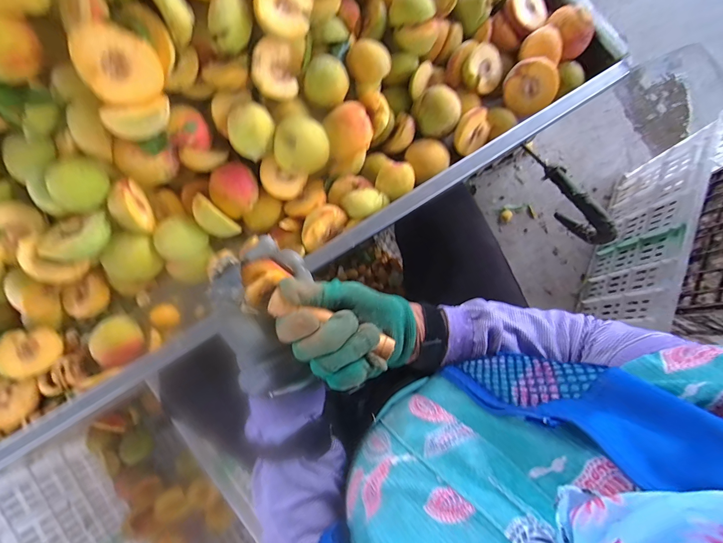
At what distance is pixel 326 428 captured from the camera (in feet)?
1.06

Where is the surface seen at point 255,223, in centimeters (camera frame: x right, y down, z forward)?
(-14.1, -6.4, 45.4)

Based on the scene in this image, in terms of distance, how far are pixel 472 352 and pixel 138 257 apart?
0.41 metres

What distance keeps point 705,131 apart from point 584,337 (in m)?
0.78

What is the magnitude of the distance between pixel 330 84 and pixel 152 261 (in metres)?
0.32

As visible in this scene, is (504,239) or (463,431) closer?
(463,431)

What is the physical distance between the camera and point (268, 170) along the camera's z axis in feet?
1.43

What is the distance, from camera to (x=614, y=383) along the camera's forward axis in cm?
22.1

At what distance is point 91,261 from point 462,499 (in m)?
0.47

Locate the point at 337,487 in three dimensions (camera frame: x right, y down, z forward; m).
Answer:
(-0.022, 0.200, 0.317)

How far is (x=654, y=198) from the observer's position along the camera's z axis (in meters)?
0.79

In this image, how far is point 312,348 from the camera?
0.28m

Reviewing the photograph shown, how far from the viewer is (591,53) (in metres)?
0.50

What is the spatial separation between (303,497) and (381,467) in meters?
0.08

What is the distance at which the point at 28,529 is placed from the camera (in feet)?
1.93

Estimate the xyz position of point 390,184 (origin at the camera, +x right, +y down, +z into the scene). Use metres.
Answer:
(0.038, -0.114, 0.445)

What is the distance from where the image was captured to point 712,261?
24.47 inches

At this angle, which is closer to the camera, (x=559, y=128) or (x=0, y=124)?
(x=0, y=124)

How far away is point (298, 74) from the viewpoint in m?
0.43

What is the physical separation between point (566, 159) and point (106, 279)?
1131mm

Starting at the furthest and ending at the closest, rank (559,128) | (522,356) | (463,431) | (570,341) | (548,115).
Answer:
(559,128), (548,115), (570,341), (522,356), (463,431)

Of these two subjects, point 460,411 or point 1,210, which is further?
point 1,210

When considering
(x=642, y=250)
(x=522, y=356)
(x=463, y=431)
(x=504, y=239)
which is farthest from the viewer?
(x=504, y=239)
